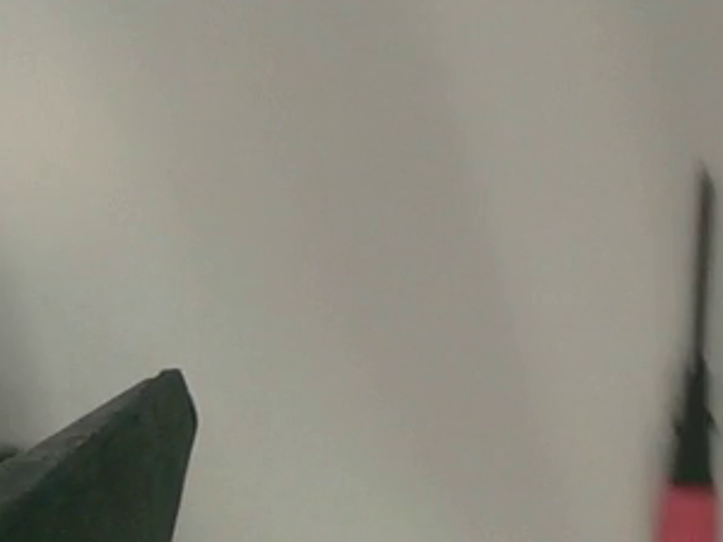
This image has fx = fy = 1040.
Determine the distance from the spot @ (x=685, y=504) to the surface at (x=490, y=287). They're about 9.7 cm apart.
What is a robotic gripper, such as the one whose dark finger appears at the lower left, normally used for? A robotic gripper is normally used for grasping and holding objects.
Next, the distance between the surface at (x=302, y=42) and the surface at (x=350, y=405). Around 12.6 cm, point to point.
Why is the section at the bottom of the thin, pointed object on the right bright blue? The section at the bottom of that object is not bright blue; it is a pinkish red.
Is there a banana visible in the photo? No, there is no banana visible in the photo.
Are the camera and the surface at (x=449, y=535) less than 65 cm apart? yes
How far off is the spot @ (x=685, y=504) from whoever took this picture? Somewhere near 33.5 cm.
